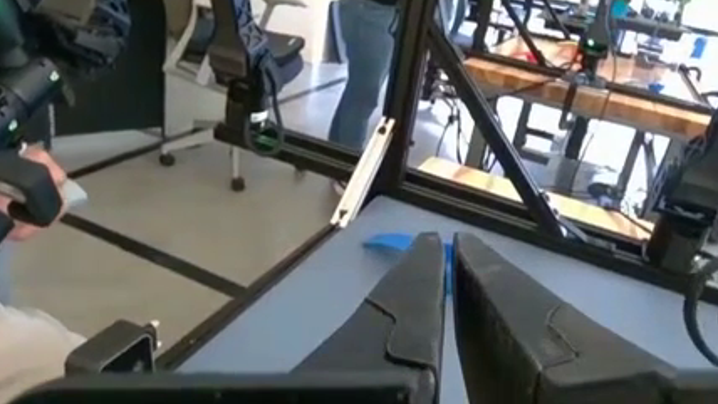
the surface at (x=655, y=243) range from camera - 0.62 meters
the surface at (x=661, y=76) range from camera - 1.97 meters
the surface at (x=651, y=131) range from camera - 1.54 meters
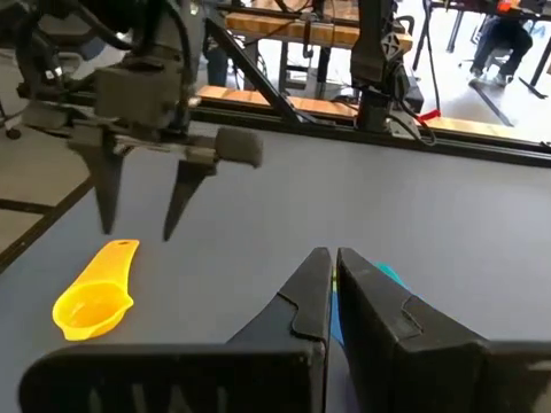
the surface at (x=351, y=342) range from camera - 0.08 meters
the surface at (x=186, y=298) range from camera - 0.35 meters
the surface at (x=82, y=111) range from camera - 0.31 meters
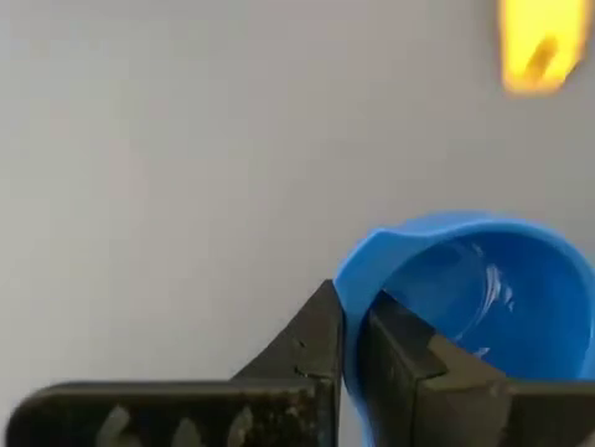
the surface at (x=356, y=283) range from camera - 0.09 meters
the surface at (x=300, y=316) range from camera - 0.08 meters
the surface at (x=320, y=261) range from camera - 0.21 meters
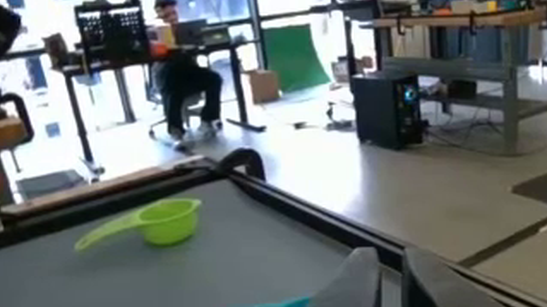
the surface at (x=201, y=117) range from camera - 4.96 meters
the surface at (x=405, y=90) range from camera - 3.71 meters
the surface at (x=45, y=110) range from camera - 4.73 meters
